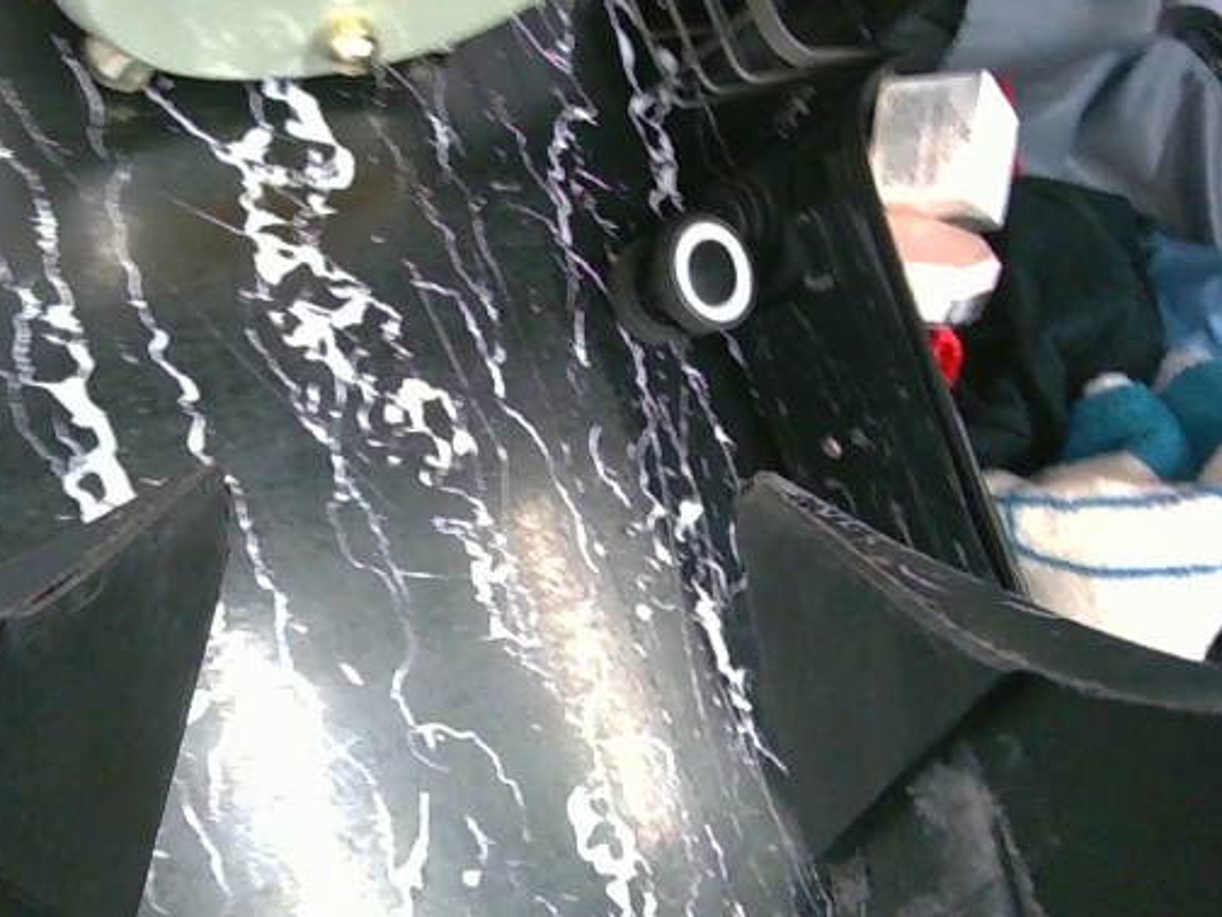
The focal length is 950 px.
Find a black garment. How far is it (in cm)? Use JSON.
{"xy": [1072, 316], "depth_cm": 41.3}
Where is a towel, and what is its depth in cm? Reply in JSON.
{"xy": [1135, 539], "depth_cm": 36.9}
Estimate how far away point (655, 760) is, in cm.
42.4
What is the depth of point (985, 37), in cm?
44.7
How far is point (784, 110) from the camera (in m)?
0.475
